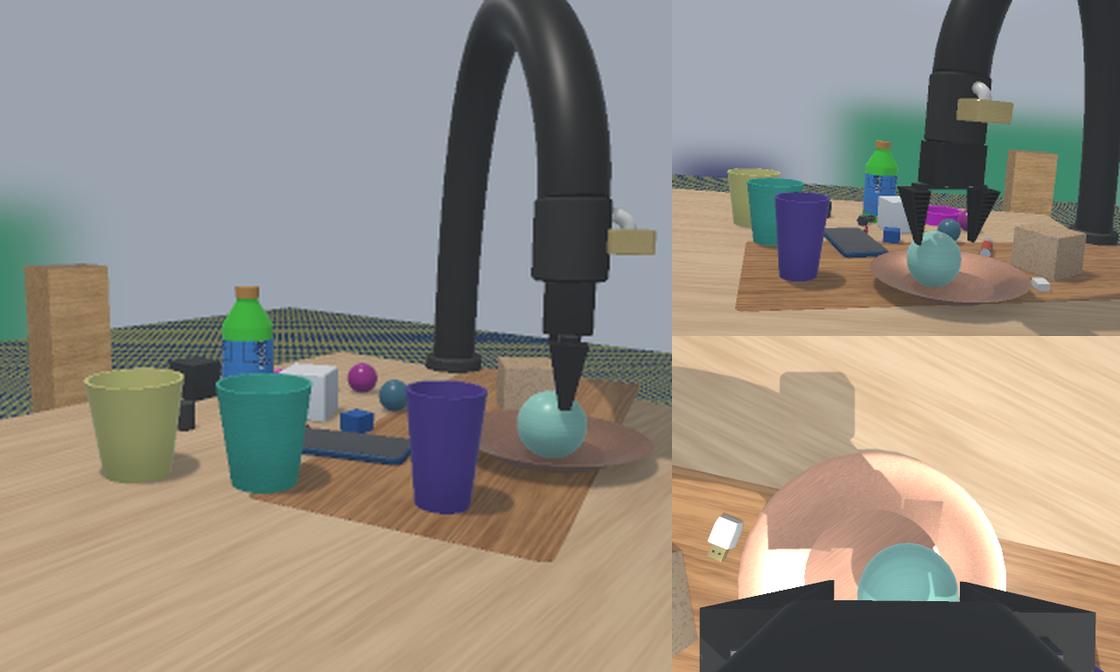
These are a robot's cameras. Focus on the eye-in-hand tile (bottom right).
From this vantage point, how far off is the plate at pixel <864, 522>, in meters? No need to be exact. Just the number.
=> 0.20
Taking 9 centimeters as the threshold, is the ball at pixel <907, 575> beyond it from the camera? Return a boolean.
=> True
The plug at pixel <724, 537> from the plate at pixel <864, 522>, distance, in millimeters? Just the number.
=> 109
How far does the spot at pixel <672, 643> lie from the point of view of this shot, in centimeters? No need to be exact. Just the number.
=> 18
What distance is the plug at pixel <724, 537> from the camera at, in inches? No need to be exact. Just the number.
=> 8
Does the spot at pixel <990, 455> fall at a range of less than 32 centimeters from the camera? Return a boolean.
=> True
